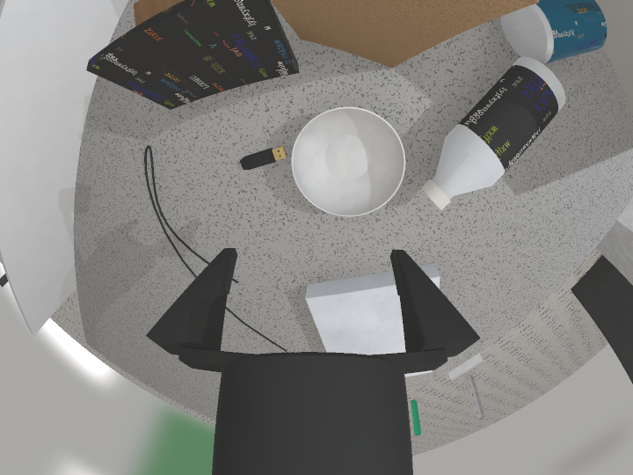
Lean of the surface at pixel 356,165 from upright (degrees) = 90
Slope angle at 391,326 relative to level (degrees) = 0
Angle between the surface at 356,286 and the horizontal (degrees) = 90
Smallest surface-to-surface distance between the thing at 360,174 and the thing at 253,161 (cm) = 1.9
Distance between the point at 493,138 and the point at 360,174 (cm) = 13.6
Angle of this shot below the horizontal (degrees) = 60
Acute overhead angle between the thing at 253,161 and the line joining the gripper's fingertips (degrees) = 16
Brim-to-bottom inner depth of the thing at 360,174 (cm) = 2.9
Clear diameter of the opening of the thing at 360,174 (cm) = 10.1
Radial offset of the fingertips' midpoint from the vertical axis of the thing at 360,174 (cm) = 2.1
